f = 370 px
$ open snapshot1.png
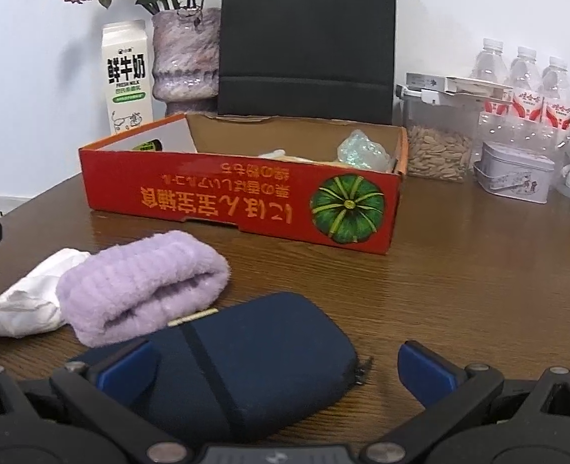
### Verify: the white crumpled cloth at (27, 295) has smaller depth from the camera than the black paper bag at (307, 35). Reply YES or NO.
YES

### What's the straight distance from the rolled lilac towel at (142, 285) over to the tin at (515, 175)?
47.7cm

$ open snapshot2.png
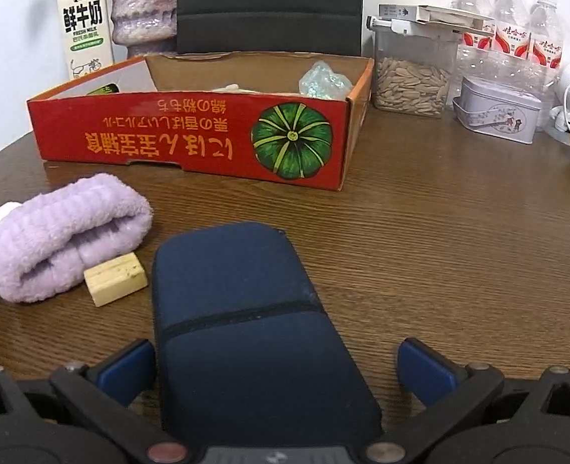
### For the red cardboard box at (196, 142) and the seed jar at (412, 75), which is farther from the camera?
The seed jar

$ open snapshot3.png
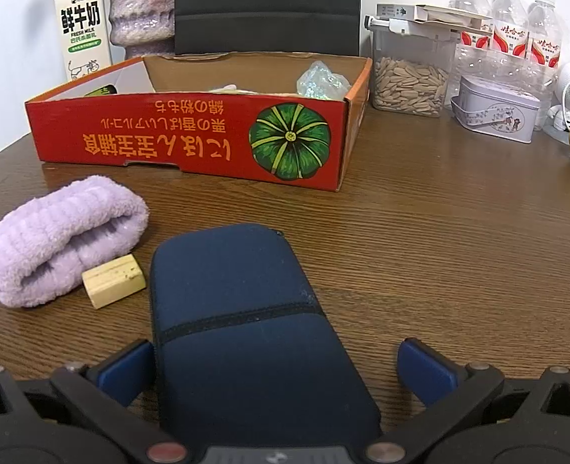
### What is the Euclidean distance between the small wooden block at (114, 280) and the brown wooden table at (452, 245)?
20.3cm

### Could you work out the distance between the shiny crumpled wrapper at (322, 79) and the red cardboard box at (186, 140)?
18.4cm

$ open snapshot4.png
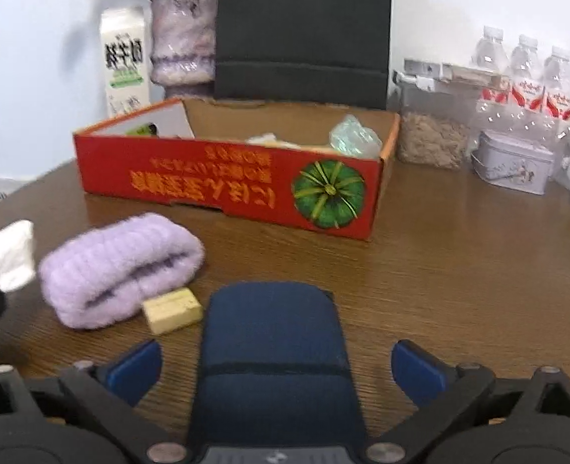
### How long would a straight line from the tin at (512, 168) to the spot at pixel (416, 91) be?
16.7cm

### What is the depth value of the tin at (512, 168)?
43.2cm

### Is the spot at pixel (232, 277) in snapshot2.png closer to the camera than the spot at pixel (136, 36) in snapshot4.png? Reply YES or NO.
YES

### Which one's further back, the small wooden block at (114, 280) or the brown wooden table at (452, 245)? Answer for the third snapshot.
The brown wooden table

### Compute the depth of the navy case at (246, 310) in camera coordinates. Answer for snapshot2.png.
13.2cm

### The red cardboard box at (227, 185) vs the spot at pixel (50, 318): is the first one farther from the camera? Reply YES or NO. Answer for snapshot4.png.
YES

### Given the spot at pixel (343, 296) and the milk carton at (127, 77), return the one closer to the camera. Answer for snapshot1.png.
The spot at pixel (343, 296)

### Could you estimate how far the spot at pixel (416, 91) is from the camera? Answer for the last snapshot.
45.1cm

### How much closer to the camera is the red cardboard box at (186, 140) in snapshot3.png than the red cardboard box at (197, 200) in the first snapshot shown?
5.1cm

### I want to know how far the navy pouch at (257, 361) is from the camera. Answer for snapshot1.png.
15.6cm

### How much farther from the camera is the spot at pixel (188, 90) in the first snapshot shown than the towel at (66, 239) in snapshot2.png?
34.4cm

